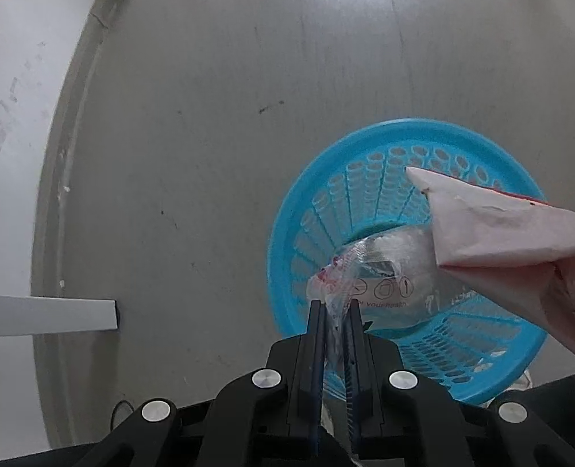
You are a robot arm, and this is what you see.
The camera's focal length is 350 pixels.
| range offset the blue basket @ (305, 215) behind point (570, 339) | 0.21 metres |
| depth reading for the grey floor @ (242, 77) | 0.61 metres |
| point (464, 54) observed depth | 0.56 metres |
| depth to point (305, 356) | 0.09 metres |
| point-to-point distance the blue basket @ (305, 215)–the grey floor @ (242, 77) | 0.41 metres |
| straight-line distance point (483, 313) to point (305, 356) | 0.36 metres |
